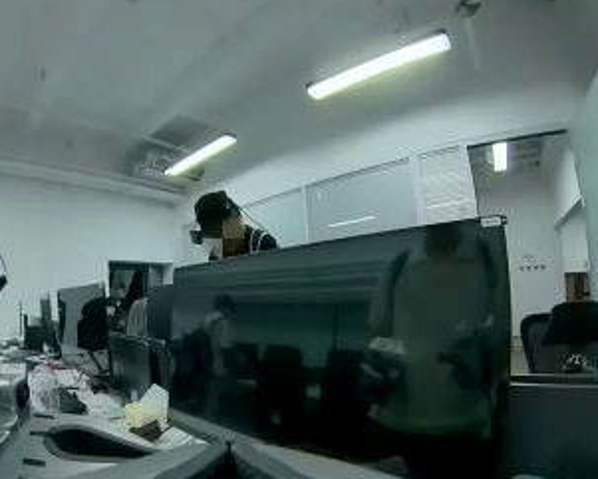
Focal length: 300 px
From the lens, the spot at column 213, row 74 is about 2.8 meters away.
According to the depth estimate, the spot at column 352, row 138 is 3.1 meters from the camera.
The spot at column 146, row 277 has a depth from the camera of 4.2 meters.
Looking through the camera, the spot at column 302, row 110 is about 3.4 meters away.
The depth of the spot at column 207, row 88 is 3.0 meters.
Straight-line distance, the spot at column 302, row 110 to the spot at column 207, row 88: 1.1 meters.
